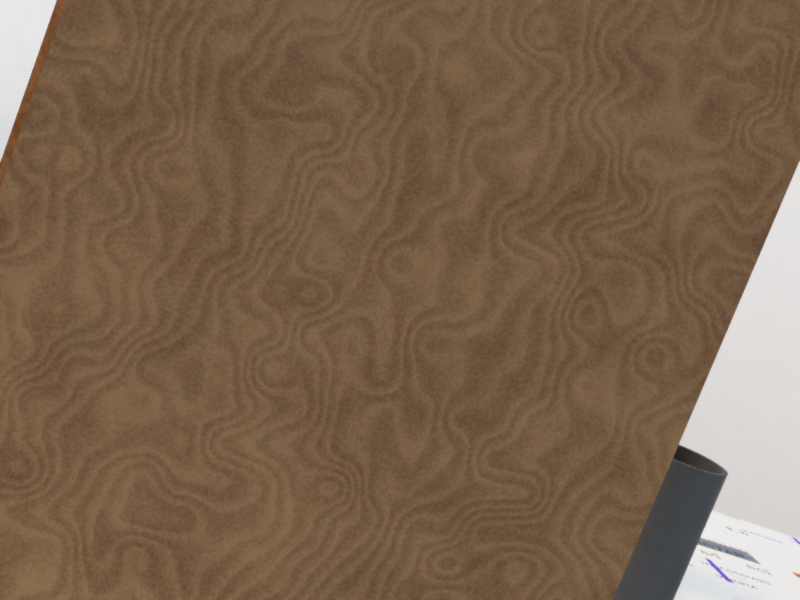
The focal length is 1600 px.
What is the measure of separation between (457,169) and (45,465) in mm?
180

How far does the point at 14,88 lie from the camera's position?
4427 mm

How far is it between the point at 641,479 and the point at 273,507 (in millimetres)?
137

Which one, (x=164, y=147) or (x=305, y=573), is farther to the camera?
(x=305, y=573)

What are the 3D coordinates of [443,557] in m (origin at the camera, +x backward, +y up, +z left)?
(-0.593, -0.095, -0.016)

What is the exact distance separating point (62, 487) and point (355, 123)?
6.55 inches

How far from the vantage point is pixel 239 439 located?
575mm

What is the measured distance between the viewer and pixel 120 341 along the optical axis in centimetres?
56.2

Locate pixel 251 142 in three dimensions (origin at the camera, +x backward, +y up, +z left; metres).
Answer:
(-0.554, 0.054, 0.051)

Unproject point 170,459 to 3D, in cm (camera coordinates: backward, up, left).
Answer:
(-57.3, -5.7, 8.2)

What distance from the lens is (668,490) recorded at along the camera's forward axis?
3.490 feet

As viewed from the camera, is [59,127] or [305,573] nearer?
[59,127]

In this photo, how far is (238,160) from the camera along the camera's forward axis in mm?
554

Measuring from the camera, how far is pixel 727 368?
4.896 m

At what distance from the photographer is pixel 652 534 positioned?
3.504 ft

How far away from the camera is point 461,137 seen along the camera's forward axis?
1.843ft

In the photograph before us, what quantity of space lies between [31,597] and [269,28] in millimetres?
221

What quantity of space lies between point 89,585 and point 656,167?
9.99 inches

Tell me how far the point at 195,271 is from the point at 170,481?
7.7cm

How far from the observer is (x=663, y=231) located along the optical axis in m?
0.577
